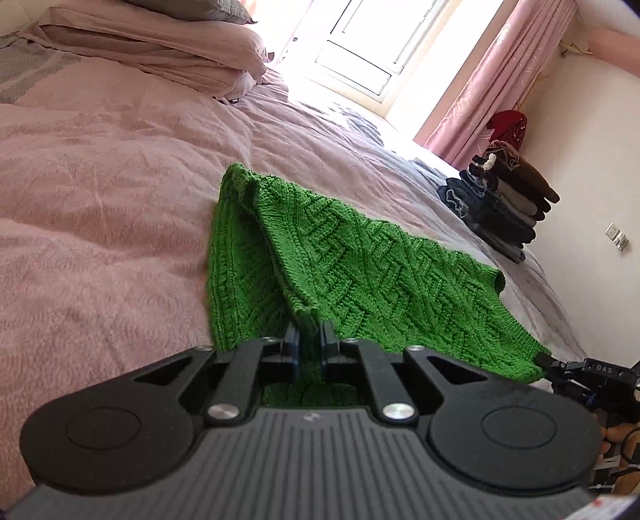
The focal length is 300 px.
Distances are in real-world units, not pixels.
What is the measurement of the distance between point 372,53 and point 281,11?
119.2 cm

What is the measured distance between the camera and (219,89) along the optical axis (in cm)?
58.6

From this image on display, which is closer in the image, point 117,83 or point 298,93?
point 117,83

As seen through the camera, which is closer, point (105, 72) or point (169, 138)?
point (169, 138)

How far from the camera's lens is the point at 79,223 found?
0.182m

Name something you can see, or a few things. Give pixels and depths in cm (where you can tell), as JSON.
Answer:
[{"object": "bed", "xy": [100, 199], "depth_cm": 20.4}, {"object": "green knitted garment", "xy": [360, 256]}]

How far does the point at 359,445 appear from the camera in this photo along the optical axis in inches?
1.95

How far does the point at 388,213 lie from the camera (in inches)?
22.13

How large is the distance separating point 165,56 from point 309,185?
1.663 feet

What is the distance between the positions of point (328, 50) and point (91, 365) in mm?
2797

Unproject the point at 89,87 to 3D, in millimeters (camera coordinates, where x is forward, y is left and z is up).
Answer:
(374, 409, 308)

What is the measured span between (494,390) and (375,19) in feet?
9.366

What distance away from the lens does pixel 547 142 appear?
162.3 centimetres

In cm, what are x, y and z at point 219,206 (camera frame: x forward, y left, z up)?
(27.0, 8.5, 4.4)

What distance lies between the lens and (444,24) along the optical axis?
1.957 meters

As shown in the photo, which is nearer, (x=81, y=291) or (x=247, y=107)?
(x=81, y=291)

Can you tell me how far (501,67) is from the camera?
1.528 metres

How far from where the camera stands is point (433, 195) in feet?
2.851
